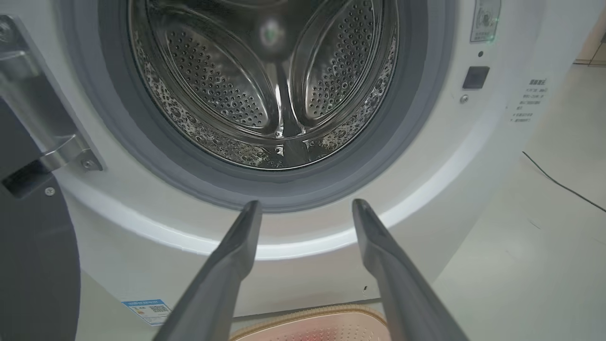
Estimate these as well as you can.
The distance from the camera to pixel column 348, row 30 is 46.2 centimetres.
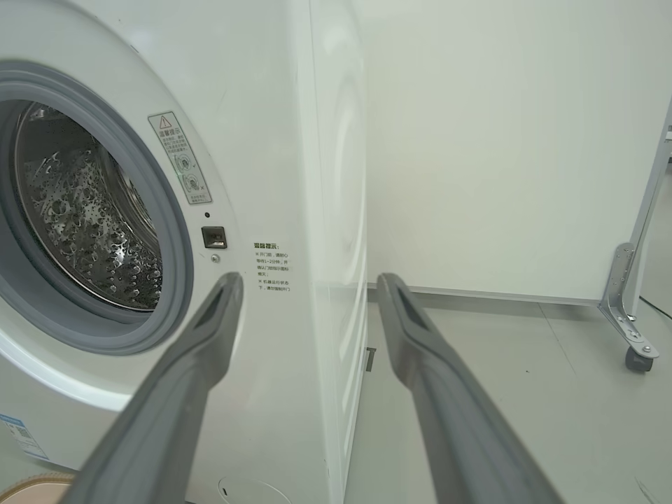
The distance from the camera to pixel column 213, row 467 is 43.0 centimetres.
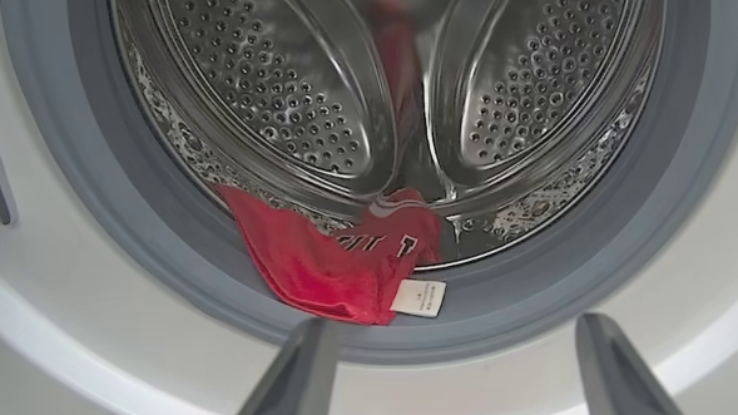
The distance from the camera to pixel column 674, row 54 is 27.8 centimetres.
